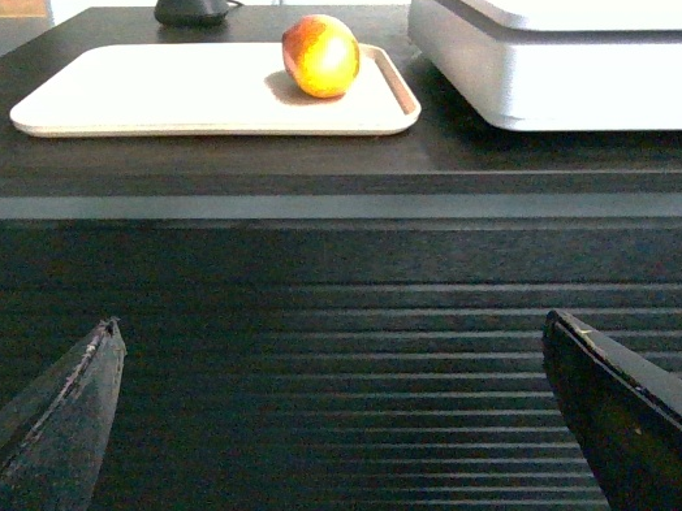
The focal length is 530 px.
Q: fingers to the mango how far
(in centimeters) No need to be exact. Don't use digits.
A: thirty-four centimetres
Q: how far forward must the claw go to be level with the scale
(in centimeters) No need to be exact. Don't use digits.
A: twenty-four centimetres
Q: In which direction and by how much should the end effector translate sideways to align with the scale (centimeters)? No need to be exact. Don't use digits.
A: sixteen centimetres right
